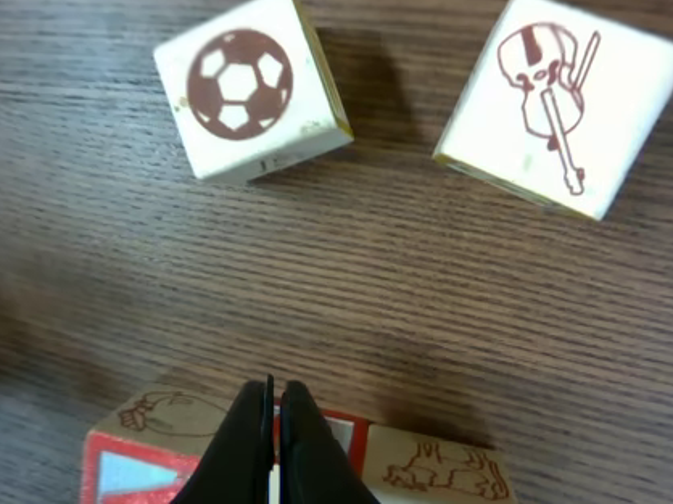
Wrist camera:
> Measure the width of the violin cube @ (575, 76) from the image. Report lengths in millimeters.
Approximately 29 millimeters.
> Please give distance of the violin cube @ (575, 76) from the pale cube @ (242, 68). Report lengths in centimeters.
It comes to 5.8 centimeters.
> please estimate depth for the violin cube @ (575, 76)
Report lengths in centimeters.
It's roughly 8.5 centimeters from the lens.
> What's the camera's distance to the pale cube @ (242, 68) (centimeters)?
It's roughly 10.0 centimeters from the lens.
